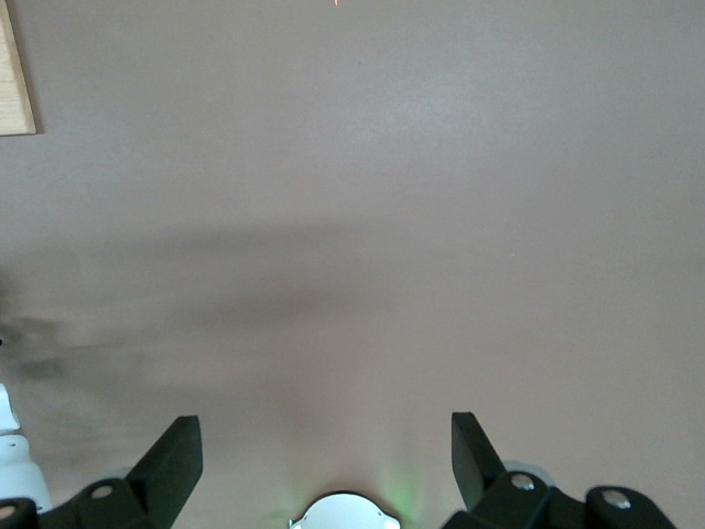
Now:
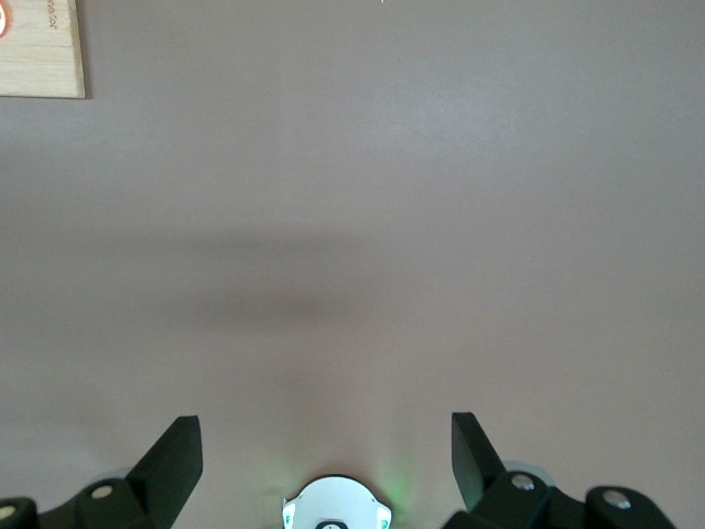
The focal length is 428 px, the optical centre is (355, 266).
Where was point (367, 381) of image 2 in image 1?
[361, 395]
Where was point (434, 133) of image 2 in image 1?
[404, 136]
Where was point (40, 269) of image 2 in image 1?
[11, 314]
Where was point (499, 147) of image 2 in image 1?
[473, 143]
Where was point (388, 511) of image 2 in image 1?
[396, 523]
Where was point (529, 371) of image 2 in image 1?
[525, 369]
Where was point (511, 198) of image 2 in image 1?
[490, 195]
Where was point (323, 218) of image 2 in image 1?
[298, 234]
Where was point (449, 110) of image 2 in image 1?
[418, 110]
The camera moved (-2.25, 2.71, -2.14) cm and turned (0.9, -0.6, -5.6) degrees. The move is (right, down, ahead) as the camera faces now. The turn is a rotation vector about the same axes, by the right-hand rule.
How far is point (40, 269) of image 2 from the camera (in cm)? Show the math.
In image 1: (11, 314)
Lens distortion: small
With the camera's turn undone = (11, 314) rotated by (-0.9, 0.6, 5.6) degrees = (15, 287)
Disparity in x = 15 - 40 = -25 px
Pixels from centre = 15 - 355 = -340 px
Depth = (focal length * move right - pixels from centre * move ahead) / disparity = (428 * (-2.25) - (-340) * (-2.14)) / (-25) = (-963 - 727.6) / (-25) = -1690.6 / (-25) = 67.6 cm
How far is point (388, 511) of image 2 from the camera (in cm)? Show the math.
In image 1: (396, 523)
Lens distortion: small
With the camera's turn undone = (396, 523) rotated by (-0.9, 0.6, 5.6) degrees = (375, 535)
Disparity in y = 535 - 511 = 24 px
Pixels from centre = 535 - 266 = 269 px
Depth = (focal length * move down - pixels from centre * move ahead) / disparity = (428 * 2.71 - 269 * (-2.14)) / 24 = (1159.88 - (-575.66)) / 24 = 1735.54 / 24 = 72.3 cm
